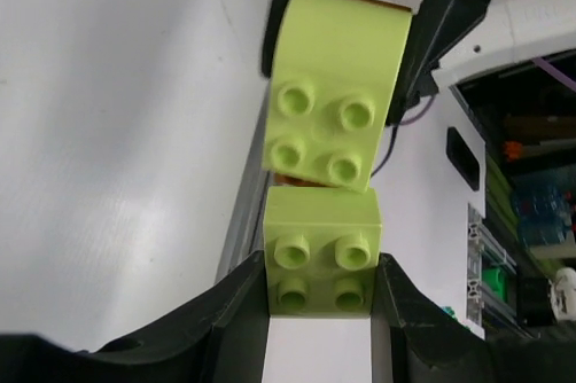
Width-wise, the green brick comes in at 3.2 cm.
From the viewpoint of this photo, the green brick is 12.7 cm away.
